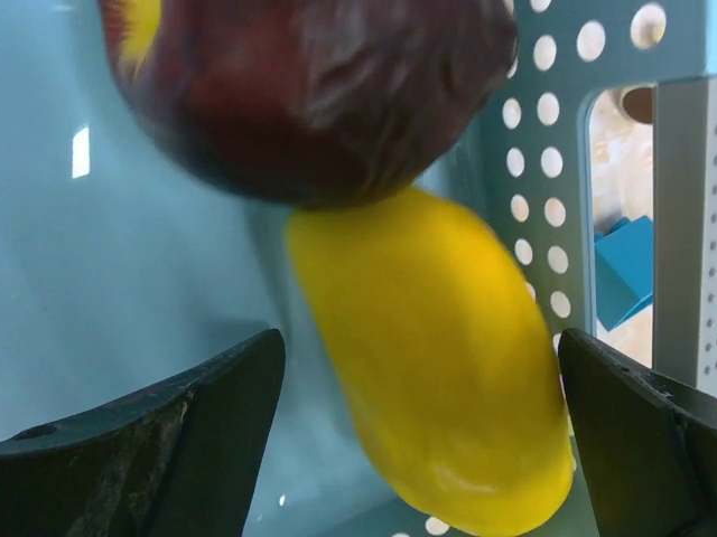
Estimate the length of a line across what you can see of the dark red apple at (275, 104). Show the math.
True size ~ 7.1 cm
Endpoints: (129, 104), (483, 104)
Apparent size = 483 - 129 = 354 px
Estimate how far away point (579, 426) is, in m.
0.13
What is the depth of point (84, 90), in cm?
11.7
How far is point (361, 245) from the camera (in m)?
0.12
